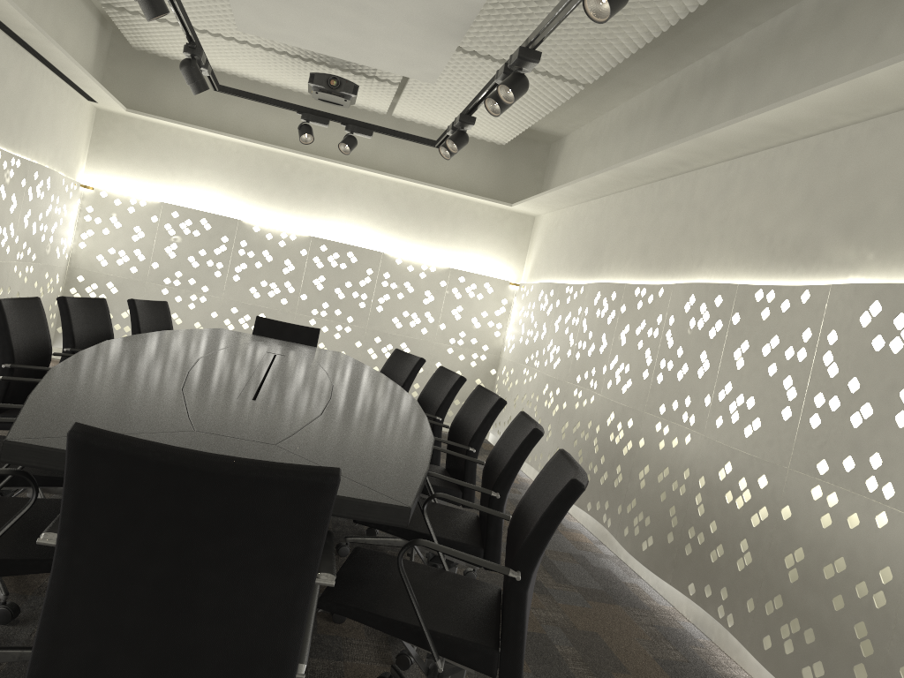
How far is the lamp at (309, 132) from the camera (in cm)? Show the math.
Edge pixels: (308, 113), (308, 145)
Physical size ~ 20.1 cm
Size in pixels = 145 - 113 = 32 px
Focal length ~ 780 px
Depth = focal length * physical size / size in pixels = 780 * 20.1 / 32 = 489.9 cm
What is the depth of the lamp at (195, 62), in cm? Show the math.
Edge pixels: (185, 44), (205, 90)
Physical size ~ 25.6 cm
Size in pixels = sqrt((205 - 185)**2 + (90 - 44)**2) = 50 px
Depth = focal length * physical size / size in pixels = 780 * 25.6 / 50 = 399.4 cm
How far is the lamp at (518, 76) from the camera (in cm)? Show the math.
Edge pixels: (527, 46), (504, 102)
Physical size ~ 23.3 cm
Size in pixels = sqrt((527 - 504)**2 + (102 - 46)**2) = 61 px
Depth = focal length * physical size / size in pixels = 780 * 23.3 / 61 = 297.9 cm
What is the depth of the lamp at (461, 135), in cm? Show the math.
Edge pixels: (466, 113), (451, 154)
Physical size ~ 23.0 cm
Size in pixels = sqrt((466 - 451)**2 + (154 - 113)**2) = 44 px
Depth = focal length * physical size / size in pixels = 780 * 23.0 / 44 = 407.7 cm
